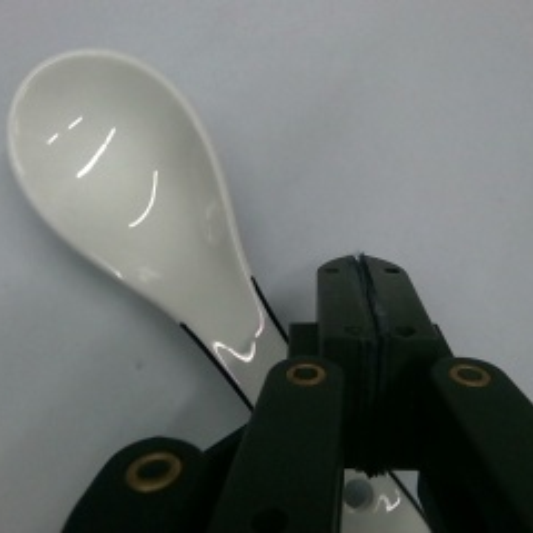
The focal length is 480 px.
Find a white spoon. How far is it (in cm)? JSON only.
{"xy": [114, 161], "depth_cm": 10.5}
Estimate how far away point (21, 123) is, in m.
0.109
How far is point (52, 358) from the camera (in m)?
0.111
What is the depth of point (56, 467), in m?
0.104
